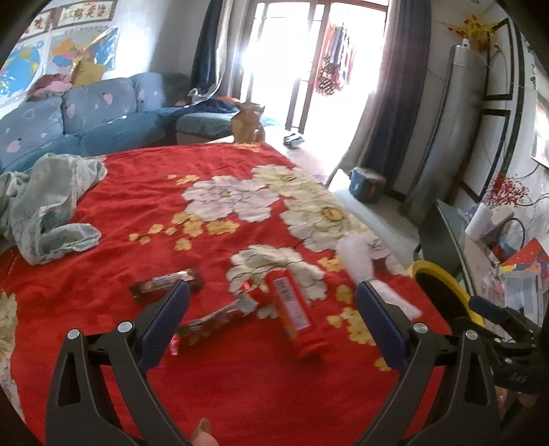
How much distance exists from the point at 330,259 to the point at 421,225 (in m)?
1.32

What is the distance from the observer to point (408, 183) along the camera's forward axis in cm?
177.3

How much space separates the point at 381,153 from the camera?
171.8cm

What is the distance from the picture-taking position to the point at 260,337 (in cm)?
17.2

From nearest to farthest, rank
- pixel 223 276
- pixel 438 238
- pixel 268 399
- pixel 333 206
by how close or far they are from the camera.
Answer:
pixel 268 399 → pixel 223 276 → pixel 333 206 → pixel 438 238

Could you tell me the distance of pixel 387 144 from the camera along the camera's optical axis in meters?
1.64

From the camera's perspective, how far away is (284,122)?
91.95 inches

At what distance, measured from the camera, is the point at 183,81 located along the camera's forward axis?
88.05 inches

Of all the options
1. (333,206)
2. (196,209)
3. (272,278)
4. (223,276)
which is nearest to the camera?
(272,278)

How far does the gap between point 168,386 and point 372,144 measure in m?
2.11

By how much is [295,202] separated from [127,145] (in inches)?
67.95

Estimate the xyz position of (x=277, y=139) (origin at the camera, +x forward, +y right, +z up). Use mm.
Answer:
(1303, 30, 558)

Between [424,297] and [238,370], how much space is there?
25.6cm

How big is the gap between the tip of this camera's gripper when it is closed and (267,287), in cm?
7.6

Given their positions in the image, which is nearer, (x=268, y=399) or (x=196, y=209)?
(x=268, y=399)

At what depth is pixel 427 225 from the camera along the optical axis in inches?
43.33

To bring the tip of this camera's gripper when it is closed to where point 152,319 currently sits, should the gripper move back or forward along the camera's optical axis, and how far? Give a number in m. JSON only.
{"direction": "back", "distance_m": 0.060}

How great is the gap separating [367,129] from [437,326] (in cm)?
195.0

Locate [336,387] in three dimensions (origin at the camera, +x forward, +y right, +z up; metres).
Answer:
(0.136, 0.055, -0.140)

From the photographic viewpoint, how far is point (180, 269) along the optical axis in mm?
213

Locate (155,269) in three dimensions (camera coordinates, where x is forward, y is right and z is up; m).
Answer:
(0.204, -0.129, -0.049)

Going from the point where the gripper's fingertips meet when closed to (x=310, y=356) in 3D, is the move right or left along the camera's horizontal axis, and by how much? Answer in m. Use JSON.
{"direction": "right", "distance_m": 0.034}

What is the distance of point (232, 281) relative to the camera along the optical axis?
219mm

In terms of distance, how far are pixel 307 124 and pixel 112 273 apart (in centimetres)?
254.6

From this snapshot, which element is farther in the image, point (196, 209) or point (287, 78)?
point (287, 78)

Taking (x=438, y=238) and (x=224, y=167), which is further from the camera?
(x=438, y=238)

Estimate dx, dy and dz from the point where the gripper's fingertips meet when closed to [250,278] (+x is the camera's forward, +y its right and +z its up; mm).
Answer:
(94, -24, -23)
